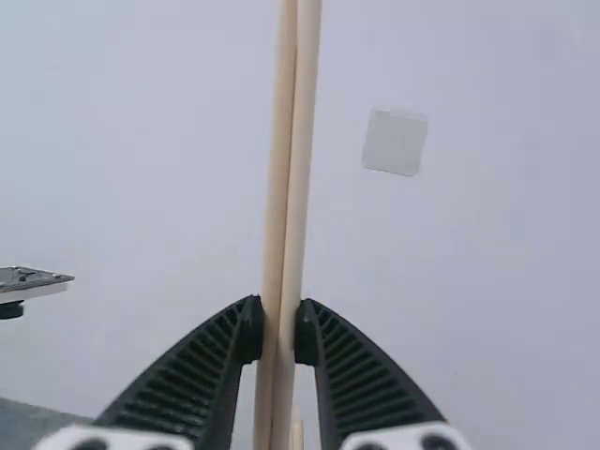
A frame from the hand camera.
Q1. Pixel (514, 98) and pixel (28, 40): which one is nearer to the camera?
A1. Pixel (514, 98) is closer.

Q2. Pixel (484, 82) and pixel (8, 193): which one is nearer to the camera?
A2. Pixel (484, 82) is closer.

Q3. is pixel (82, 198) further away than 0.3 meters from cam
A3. yes

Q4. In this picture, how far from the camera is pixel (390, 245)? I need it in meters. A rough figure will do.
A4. About 0.44 meters from the camera.

